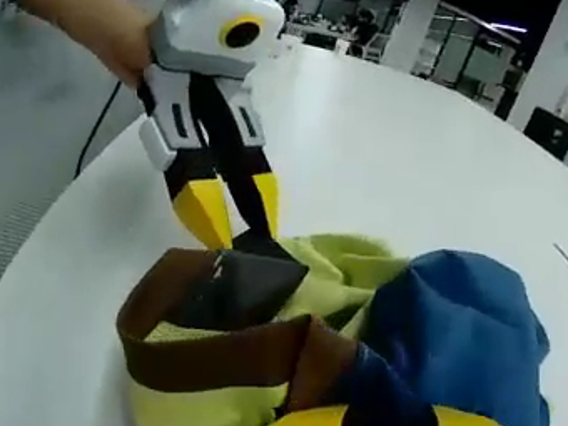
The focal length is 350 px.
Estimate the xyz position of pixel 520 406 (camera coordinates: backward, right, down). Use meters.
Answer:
(-0.094, 0.083, 0.073)

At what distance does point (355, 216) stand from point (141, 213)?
18.8 cm

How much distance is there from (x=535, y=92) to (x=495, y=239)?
3075mm

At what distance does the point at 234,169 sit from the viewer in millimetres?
228

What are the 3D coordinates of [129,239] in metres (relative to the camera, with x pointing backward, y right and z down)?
(-0.242, -0.115, 0.017)

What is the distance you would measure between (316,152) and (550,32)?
11.146ft

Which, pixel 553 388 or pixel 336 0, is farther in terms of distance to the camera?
pixel 336 0

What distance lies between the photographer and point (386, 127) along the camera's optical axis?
61.6cm

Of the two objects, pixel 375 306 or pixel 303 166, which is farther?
pixel 303 166

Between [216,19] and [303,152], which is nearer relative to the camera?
[216,19]

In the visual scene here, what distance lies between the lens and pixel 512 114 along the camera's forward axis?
2.67 m

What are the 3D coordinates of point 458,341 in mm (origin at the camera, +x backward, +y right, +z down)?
(-109, 61, 46)

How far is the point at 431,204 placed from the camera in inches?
14.94

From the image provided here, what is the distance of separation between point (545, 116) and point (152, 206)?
2820 mm

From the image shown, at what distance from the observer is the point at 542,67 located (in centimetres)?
236.7

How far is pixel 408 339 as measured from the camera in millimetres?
115

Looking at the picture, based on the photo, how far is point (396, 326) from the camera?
0.12 metres

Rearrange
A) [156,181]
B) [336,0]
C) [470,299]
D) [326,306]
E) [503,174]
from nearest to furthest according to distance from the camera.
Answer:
[470,299]
[326,306]
[156,181]
[503,174]
[336,0]

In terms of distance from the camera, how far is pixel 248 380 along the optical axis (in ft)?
0.35

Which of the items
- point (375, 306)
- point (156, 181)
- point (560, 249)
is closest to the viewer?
point (375, 306)

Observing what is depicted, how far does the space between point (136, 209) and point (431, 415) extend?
10.10 inches

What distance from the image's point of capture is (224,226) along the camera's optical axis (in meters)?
0.20

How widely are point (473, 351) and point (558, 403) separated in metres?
0.15
